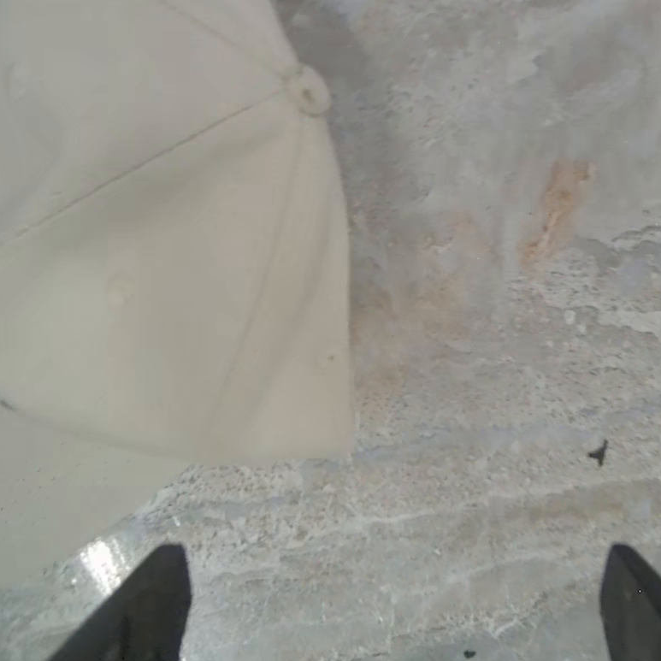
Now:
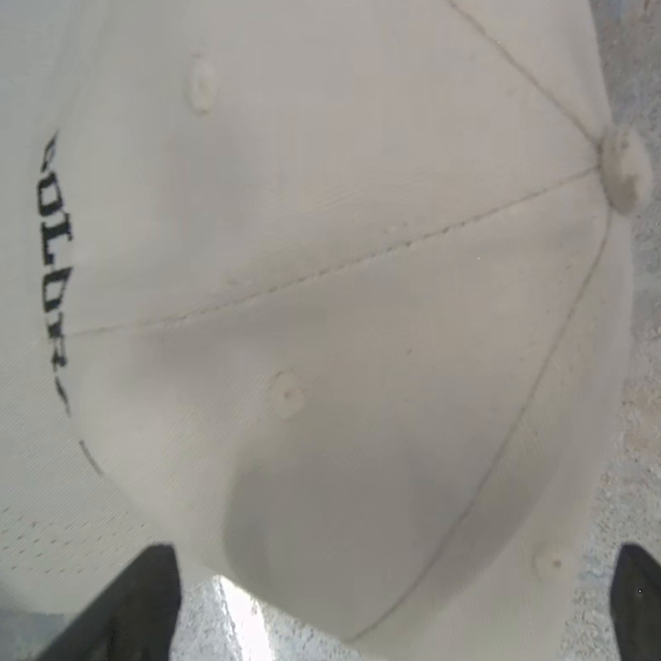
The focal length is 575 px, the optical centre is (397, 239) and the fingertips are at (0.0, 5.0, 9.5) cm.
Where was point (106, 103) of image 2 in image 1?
out of view
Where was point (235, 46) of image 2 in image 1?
[42, 62]
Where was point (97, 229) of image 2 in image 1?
out of view
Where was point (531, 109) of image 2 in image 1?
[234, 60]
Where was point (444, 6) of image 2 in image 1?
[168, 9]
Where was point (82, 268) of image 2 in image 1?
out of view
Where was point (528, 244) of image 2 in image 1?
[250, 140]
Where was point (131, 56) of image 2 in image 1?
out of view
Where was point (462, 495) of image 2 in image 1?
[245, 308]
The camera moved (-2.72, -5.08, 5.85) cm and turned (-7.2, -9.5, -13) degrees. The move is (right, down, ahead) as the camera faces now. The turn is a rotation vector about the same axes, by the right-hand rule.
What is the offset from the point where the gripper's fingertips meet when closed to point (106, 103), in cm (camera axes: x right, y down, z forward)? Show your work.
Same point in image 1: out of view, so can't triangulate
Depth by eye ≈ 11.5 cm
Right of the camera = (x − centre x) × depth / focal length = (106 − 397) × 11.5 / 575 = -5.8 cm
Down from the camera = (y − centre y) × depth / focal length = (103 − 239) × 11.5 / 575 = -2.7 cm
From the fingertips = (right, down, depth) − fingertips = (-5.8, -2.7, 11.5) − (0.0, 5.0, 9.5) = (-5.8, -7.7, 2.0) cm
Between the fingers? no
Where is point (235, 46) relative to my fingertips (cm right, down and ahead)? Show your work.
Same point in image 1: (42, 62)
Lens distortion: small
With the camera's turn undone = (42, 62) rotated by (7.2, 9.5, 13) degrees = (201, -67)
Parallax in y = -67 − 46 = -113 px
Pixels from centre = -67 − 239 = -306 px
Depth = (focal length × move down − pixels from centre × move ahead) / parallax = (575 × (-5.08) − (-306) × 5.85) / (-113) = (-2921 − (-1790.1)) / (-113) = -1130.9 / (-113) = 10.0 cm
Right of the camera ≈ -2.8 cm
Down from the camera ≈ -3.2 cm
From the fingertips = (right, down, depth) − fingertips = (-2.8, -3.2, 10.0) − (0.0, 5.0, 9.5) = (-2.8, -8.2, 0.5) cm
Between the fingers? no
